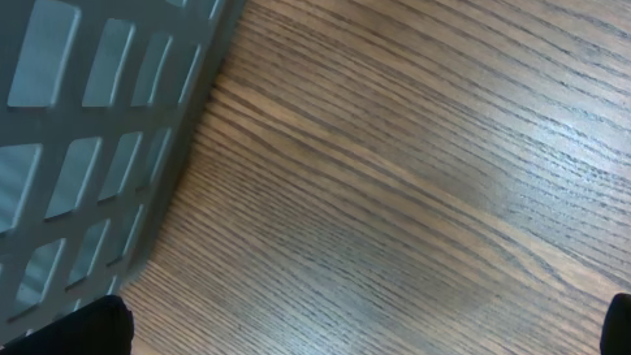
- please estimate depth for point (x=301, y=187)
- 8.7 inches
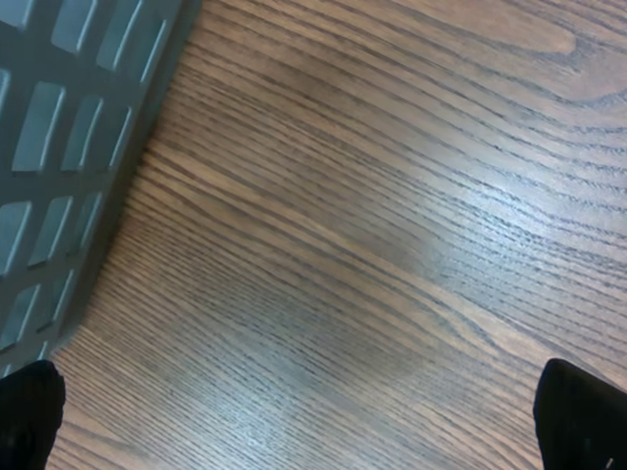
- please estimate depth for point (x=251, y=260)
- 8.5 inches
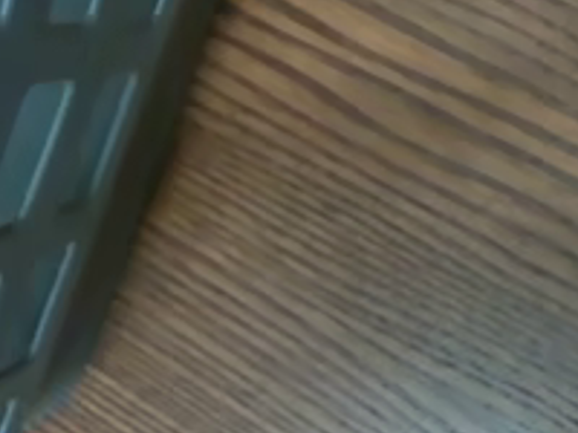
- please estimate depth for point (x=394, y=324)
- 8.9 inches
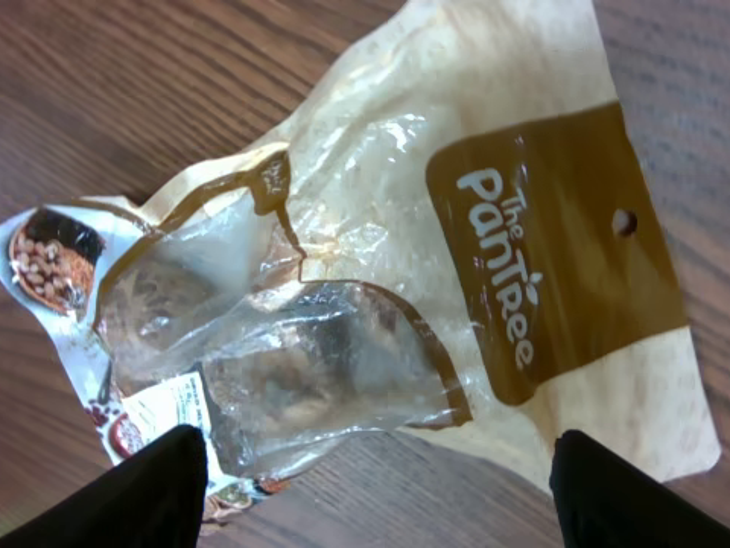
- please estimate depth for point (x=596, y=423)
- 6.3 inches
